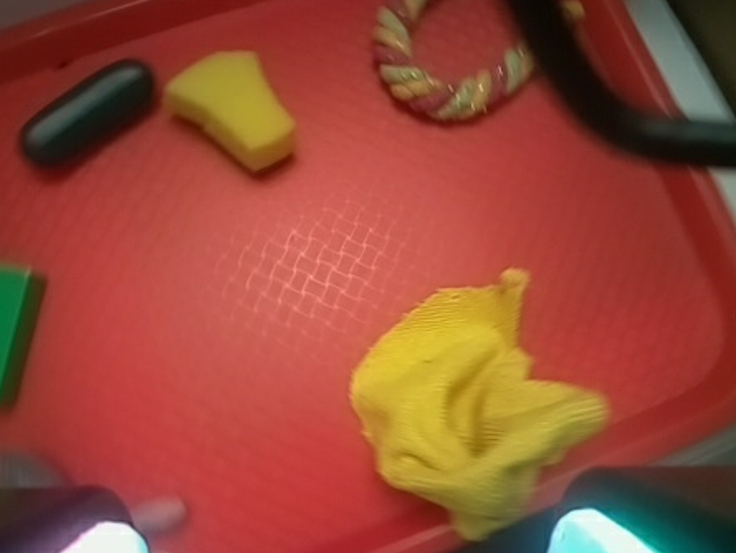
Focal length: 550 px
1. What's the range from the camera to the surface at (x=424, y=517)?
Approximately 23.4 centimetres.
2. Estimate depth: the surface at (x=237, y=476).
Approximately 23.6 centimetres.
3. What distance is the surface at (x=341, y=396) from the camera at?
Approximately 24.7 centimetres.
